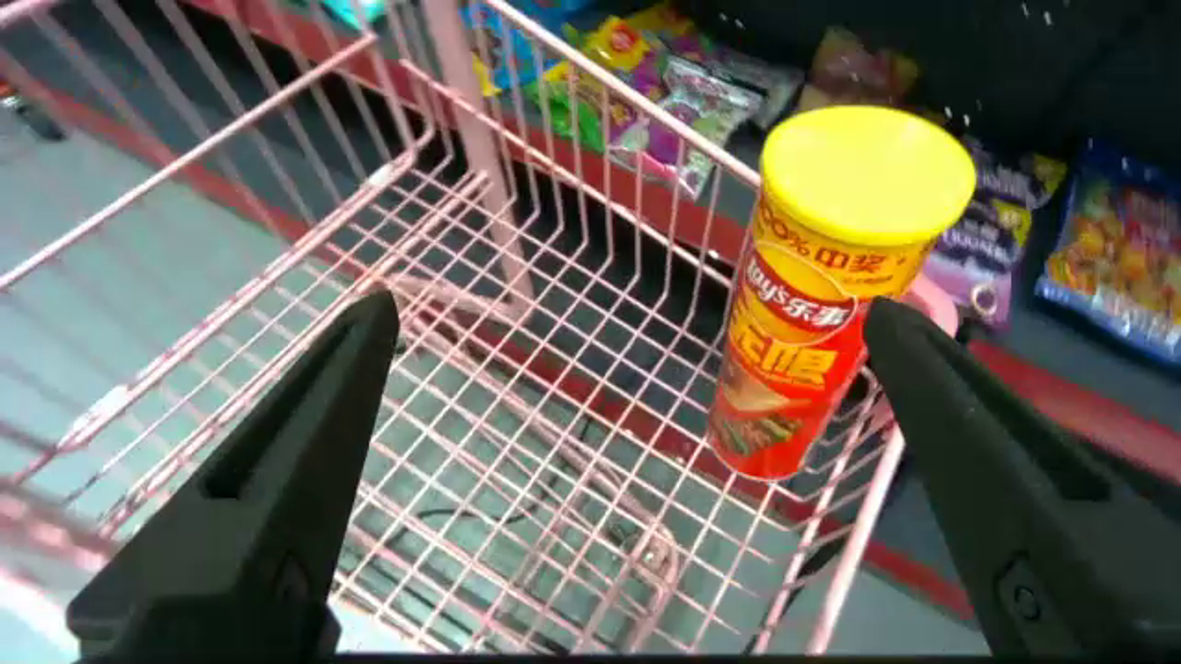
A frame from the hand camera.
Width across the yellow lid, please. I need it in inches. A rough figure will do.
3
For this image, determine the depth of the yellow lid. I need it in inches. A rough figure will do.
8
